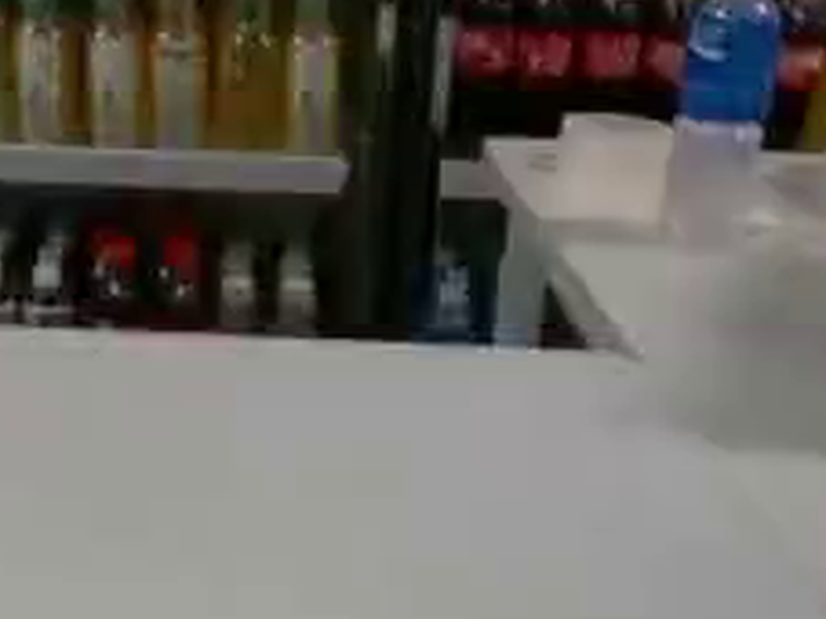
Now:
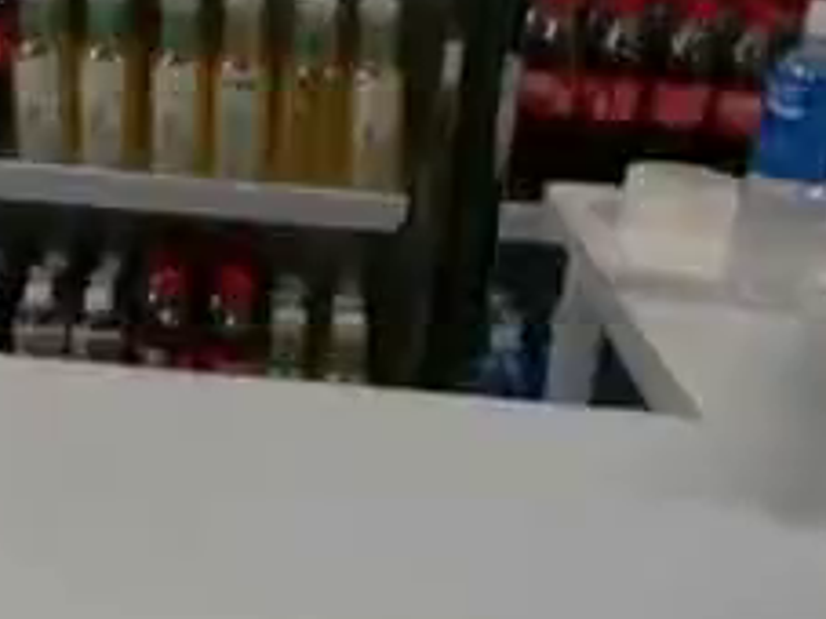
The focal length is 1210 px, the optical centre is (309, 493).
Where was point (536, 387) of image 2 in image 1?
[484, 332]
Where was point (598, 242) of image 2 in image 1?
[537, 194]
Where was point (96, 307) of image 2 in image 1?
[45, 284]
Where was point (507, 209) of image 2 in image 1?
[447, 167]
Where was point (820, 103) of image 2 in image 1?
[740, 45]
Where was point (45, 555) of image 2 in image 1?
out of view
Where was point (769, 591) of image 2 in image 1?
[699, 511]
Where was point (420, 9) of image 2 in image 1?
out of view
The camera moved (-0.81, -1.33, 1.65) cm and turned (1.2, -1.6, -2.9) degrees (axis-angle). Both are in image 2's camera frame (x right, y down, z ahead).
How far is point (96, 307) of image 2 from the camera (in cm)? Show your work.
Same point in image 1: (45, 284)
Lens distortion: small
With the camera's turn undone = (45, 284) rotated by (-1.2, 1.6, 2.9) degrees = (91, 299)
Disparity in y = 299 - 307 = -8 px, too small to triangulate
Estimated depth ≈ 135.6 cm
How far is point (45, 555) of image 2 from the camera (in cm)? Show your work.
Same point in image 1: out of view, so can't triangulate
Estimated depth ≈ 46.7 cm
